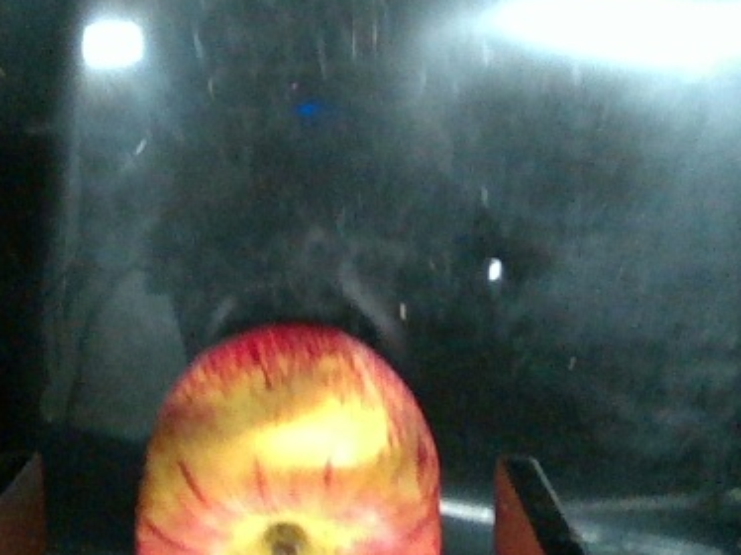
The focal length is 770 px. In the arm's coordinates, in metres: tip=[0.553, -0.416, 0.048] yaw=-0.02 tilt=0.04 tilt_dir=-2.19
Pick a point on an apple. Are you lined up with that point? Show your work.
Apple: pixel (292, 536)
Spot straight below the gripper: (269, 499)
Error right in the picture ≈ 0.006 m
Error up in the picture ≈ 0.000 m
Picture right, in the arm's axes = (cos(yaw), sin(yaw)) = (cos(-0.02), sin(-0.02)) = (1.000, -0.020)
Picture up, in the arm's axes = (-sin(yaw), cos(yaw)) = (0.020, 1.000)
Move = error right × picture right + error up × picture up = 0.006 × (1.000, -0.020) + 0.000 × (0.020, 1.000) = (0.006, 0.000) m
New position = tip + move = (0.553, -0.416) + (0.006, 0.000) = (0.559, -0.416) m
Length of the move = √(0.006² + 0.000²) = 0.006 m
Lined up (within 0.02 m)? 0.006 < 0.02, so yes
